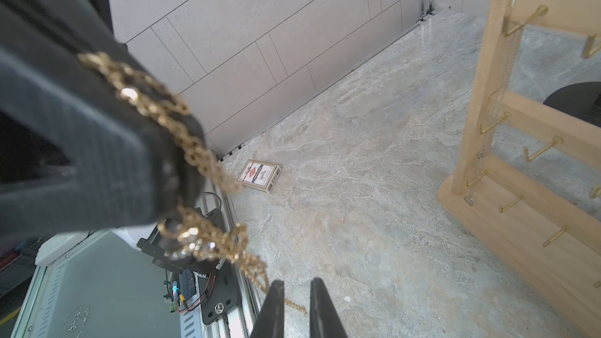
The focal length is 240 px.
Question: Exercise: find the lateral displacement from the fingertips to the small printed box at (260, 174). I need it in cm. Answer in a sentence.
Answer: In the left-right direction, the small printed box at (260, 174) is displaced from the claw by 8.3 cm to the left.

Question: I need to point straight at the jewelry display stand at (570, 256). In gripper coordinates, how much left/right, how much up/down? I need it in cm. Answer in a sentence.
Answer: To line the gripper up with the jewelry display stand at (570, 256) in its own frame, it should move 25.7 cm to the right and 9.1 cm down.

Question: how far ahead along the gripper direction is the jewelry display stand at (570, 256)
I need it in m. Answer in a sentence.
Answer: The fingertips would come level with the jewelry display stand at (570, 256) after a forward move of 0.098 m.

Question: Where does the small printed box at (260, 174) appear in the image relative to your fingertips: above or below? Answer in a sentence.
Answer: In the image, the small printed box at (260, 174) is above the fingertips.

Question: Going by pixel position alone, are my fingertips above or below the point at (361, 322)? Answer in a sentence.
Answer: In the picture, the fingertips are above the point at (361, 322).

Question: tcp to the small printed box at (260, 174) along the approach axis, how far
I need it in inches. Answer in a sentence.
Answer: Looking down the gripper's axis, the fingertips are behind the small printed box at (260, 174) by 15.5 in.

